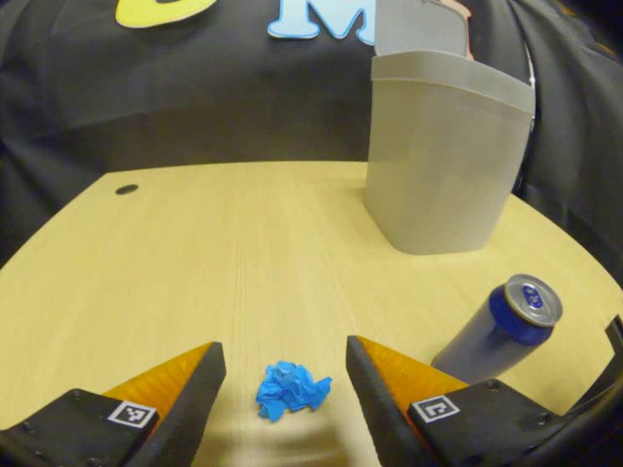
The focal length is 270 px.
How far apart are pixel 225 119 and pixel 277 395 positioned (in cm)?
69.3

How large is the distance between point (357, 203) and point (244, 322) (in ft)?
1.13

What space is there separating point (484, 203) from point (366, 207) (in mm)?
216

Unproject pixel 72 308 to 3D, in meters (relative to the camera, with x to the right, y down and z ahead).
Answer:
(-0.275, 0.103, 0.207)

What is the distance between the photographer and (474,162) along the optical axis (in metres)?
0.28

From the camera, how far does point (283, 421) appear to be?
0.16 metres

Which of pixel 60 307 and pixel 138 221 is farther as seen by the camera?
pixel 138 221

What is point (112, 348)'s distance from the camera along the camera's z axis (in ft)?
0.60

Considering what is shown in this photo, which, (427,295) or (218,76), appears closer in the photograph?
(427,295)

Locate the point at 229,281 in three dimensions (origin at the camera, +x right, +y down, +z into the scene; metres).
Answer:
(-0.094, 0.064, 0.294)

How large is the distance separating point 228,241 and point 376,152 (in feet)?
0.91

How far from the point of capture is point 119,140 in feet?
1.90

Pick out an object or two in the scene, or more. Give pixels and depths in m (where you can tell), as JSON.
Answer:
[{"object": "wooden desktop", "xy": [214, 254], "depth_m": 0.336}, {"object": "blue pop can", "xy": [503, 330]}, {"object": "blue crumpled paper", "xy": [290, 391], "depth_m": 0.170}, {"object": "grey bin", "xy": [444, 164], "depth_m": 0.283}]

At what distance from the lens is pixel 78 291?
232 millimetres

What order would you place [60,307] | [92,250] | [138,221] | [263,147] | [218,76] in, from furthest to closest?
[263,147] → [218,76] → [138,221] → [92,250] → [60,307]

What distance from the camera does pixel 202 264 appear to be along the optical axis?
31.5cm

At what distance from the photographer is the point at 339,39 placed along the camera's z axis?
20.74 inches

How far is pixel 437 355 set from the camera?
20.9 cm
